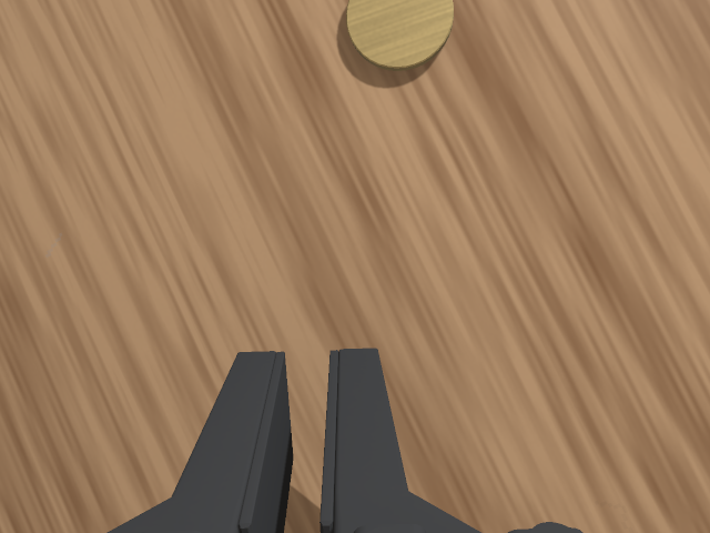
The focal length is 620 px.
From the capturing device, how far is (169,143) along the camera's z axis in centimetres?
11.7

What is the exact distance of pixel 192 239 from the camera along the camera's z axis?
0.380 feet

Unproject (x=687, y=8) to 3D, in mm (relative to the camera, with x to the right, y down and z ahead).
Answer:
(56, -44, 104)

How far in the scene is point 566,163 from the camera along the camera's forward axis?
107 mm

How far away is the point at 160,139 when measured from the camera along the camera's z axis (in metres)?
0.117

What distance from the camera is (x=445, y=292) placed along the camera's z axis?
109 millimetres

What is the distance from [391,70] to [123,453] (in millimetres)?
87

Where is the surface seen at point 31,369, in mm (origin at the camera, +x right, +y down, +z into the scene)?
(-63, 20, 120)

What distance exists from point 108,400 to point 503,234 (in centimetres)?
8.0

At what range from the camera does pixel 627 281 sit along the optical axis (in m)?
0.105

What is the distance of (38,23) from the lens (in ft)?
0.395

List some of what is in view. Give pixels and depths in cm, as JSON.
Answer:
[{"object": "coin", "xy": [399, 30], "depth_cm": 10.9}]

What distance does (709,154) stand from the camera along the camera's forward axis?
10.4cm

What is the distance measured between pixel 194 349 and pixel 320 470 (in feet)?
0.105

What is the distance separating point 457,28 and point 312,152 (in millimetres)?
34
